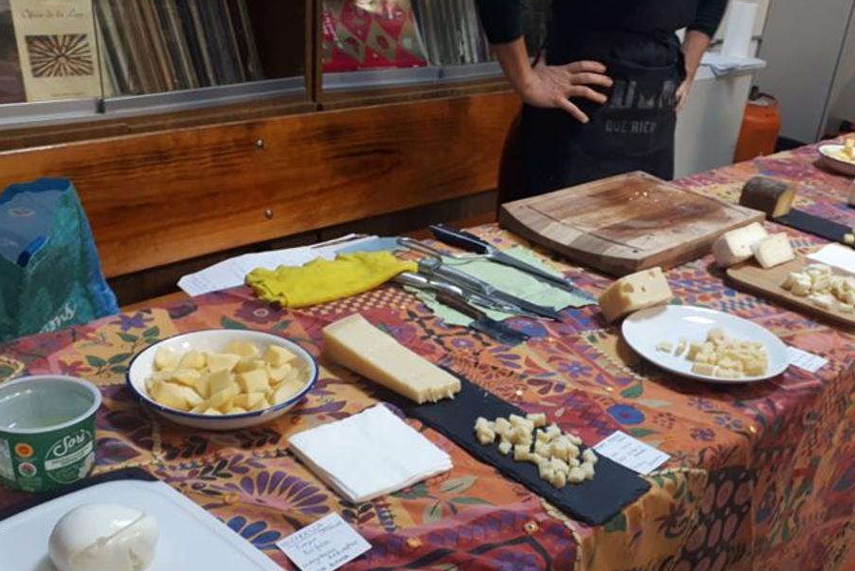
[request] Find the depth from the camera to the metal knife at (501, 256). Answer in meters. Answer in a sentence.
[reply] In this image, the depth of the metal knife at (501, 256) is roughly 1.734 m.
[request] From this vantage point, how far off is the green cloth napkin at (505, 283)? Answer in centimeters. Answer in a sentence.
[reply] From where the picture was taken, the green cloth napkin at (505, 283) is about 167.3 cm away.
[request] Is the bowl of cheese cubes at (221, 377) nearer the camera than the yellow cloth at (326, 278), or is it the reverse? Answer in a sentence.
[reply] Out of the bowl of cheese cubes at (221, 377) and the yellow cloth at (326, 278), closest to the camera is the bowl of cheese cubes.
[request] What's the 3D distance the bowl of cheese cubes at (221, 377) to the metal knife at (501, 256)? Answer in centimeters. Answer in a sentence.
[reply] The 3D distance between the bowl of cheese cubes at (221, 377) and the metal knife at (501, 256) comes to 56.4 cm.
